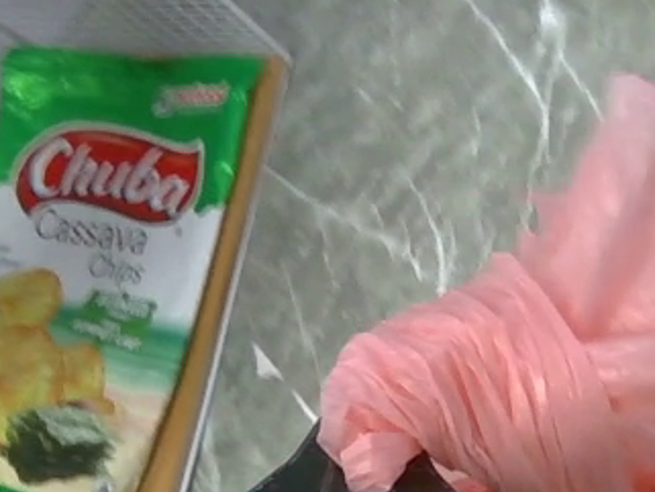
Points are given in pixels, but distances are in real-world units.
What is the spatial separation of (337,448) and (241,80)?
0.37 meters

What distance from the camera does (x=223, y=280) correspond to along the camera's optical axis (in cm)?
44.5

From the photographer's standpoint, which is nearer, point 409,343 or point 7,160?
point 409,343

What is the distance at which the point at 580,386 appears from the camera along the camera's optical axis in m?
0.10

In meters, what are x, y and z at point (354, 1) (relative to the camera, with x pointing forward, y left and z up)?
(0.472, -0.016, 0.139)

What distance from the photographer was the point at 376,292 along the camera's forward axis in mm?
411

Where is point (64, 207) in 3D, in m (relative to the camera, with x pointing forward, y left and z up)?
(0.502, 0.157, 0.022)

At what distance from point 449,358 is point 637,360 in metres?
0.03

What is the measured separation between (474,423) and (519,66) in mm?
336

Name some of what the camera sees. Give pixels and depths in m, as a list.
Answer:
- green Chuba chips packet [64, 288]: 0.478 m
- bag [370, 441]: 0.106 m
- knot [492, 380]: 0.105 m

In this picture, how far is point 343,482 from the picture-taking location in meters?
0.10

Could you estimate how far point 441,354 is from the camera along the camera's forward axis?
0.352ft

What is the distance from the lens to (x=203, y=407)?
1.425 feet

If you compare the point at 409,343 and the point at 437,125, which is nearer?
the point at 409,343

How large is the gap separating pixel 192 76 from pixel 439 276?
0.19 meters

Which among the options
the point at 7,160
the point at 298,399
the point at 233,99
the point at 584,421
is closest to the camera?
the point at 584,421

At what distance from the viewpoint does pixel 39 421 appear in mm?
433

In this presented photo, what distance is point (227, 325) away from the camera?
446 mm
